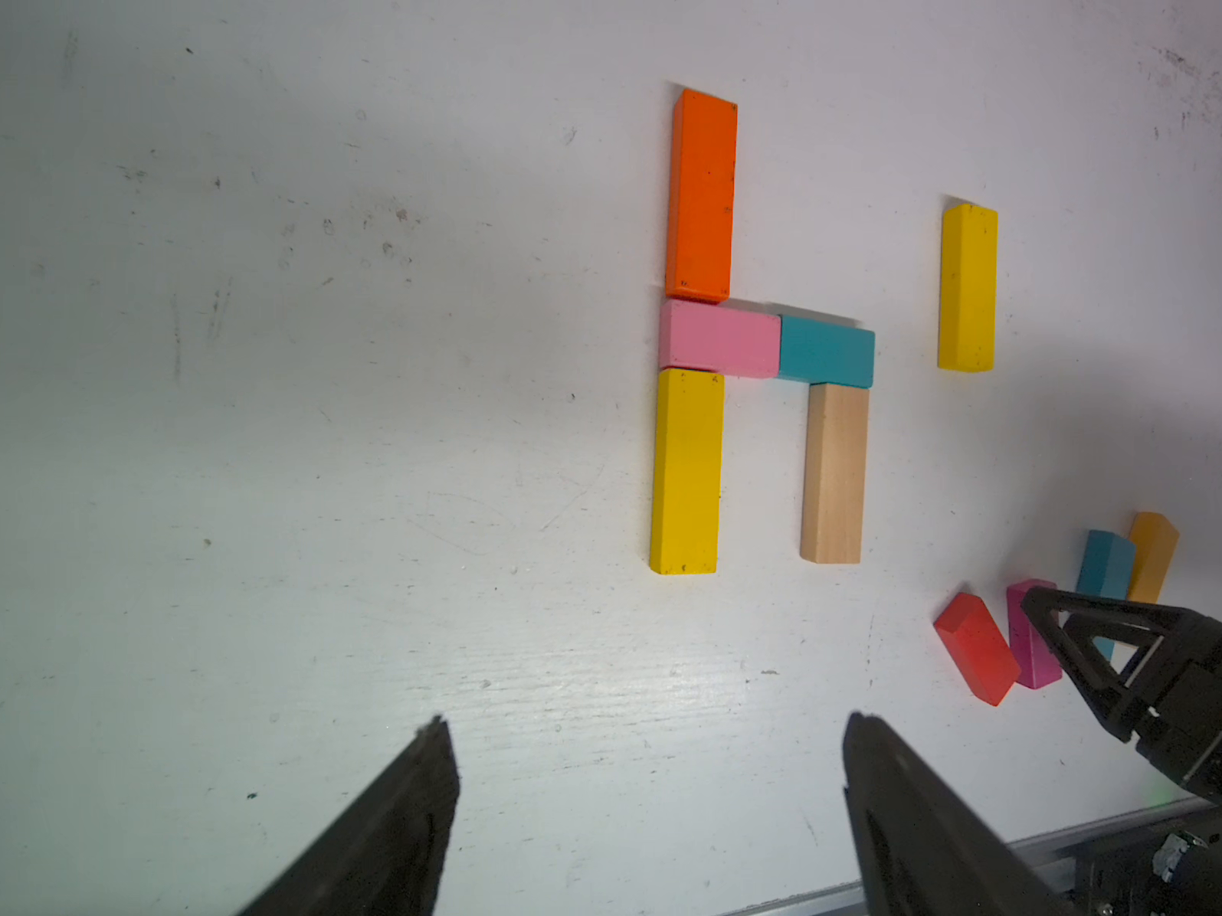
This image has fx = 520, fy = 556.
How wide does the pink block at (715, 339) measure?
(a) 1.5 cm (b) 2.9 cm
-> b
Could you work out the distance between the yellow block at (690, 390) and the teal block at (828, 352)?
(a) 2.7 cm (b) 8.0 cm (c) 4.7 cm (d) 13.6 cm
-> b
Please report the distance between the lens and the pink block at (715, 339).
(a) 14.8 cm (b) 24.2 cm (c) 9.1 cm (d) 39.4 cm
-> b
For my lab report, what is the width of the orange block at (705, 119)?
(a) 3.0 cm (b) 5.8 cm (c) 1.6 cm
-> a
